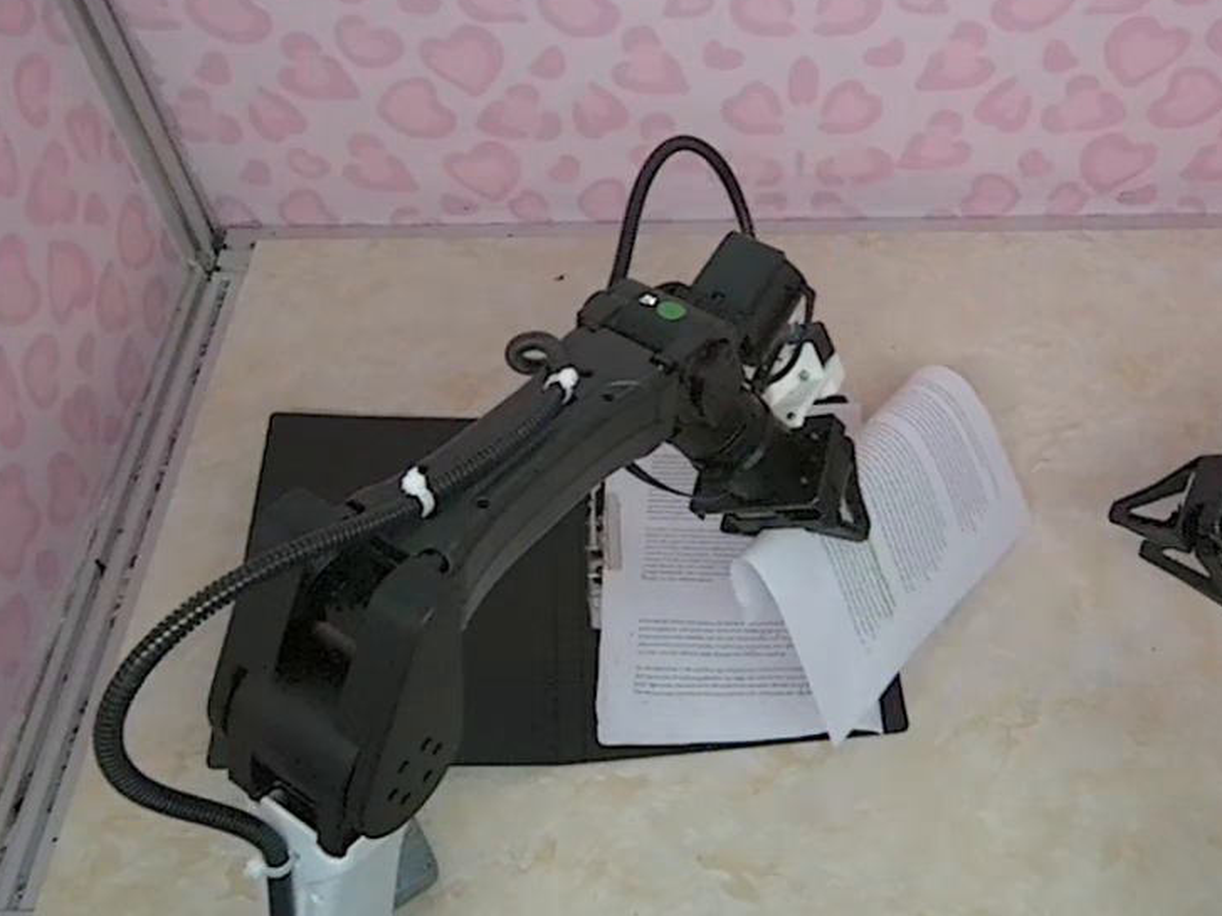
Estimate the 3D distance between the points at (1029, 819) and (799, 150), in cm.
62.5
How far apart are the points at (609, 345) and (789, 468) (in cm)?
18.8
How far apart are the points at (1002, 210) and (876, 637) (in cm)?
55.1
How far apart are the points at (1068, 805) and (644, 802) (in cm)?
29.6
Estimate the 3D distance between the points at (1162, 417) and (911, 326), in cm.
23.3
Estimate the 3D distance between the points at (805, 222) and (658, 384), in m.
0.65
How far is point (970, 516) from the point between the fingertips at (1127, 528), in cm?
12.0
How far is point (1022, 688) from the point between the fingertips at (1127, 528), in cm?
14.8
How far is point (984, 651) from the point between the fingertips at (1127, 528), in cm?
15.0
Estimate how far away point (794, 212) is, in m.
1.26
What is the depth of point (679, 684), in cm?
92.9
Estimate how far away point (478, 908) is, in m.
0.84
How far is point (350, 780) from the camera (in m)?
0.50
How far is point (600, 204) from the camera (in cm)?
124.2
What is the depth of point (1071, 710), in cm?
92.3
